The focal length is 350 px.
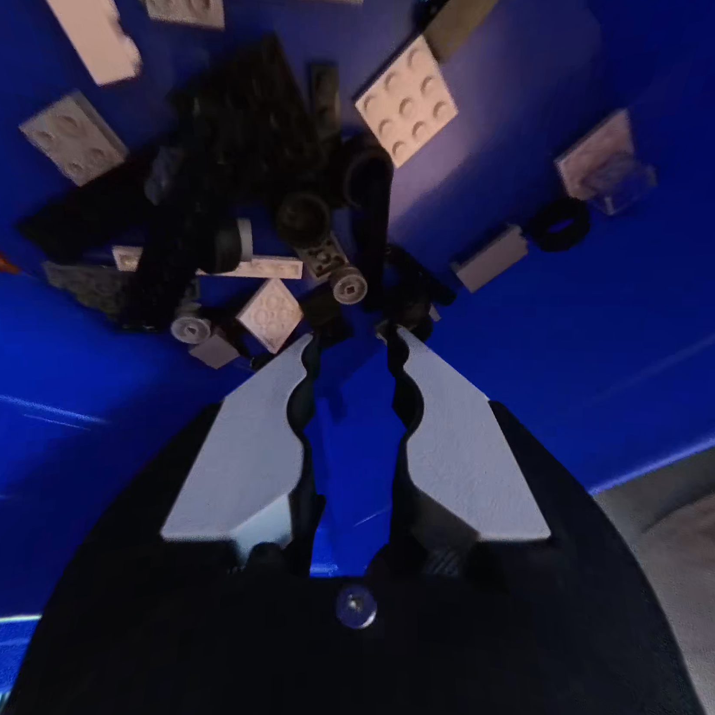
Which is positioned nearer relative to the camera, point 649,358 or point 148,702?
point 148,702

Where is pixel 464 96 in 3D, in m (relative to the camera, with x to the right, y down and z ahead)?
(0.034, -0.083, 0.114)

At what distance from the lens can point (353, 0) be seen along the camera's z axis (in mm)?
87

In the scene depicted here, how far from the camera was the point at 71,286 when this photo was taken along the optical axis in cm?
12.5

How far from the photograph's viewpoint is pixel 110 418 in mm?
119

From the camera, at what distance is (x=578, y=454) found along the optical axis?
0.120 metres

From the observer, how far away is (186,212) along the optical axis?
95 millimetres

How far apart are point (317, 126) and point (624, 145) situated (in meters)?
0.113

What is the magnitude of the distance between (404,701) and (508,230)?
15.2cm

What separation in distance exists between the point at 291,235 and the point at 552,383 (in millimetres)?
111

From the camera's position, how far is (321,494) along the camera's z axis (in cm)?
17.6

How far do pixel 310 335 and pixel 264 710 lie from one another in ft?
0.333

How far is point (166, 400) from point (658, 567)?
1.802 feet

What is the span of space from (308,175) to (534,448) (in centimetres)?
10.2

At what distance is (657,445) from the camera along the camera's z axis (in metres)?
0.108

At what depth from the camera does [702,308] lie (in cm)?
11.2

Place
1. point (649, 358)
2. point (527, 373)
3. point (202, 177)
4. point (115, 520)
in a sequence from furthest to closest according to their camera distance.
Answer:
point (527, 373), point (649, 358), point (202, 177), point (115, 520)

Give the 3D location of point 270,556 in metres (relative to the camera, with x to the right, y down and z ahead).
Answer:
(-0.015, 0.034, 0.058)

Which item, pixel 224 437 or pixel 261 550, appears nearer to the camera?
pixel 261 550

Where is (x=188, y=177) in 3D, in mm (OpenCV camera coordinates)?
(-42, -45, 88)

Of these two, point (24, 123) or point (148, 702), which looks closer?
point (148, 702)

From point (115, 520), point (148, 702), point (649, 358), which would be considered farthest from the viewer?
point (649, 358)

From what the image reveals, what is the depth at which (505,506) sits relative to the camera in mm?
69
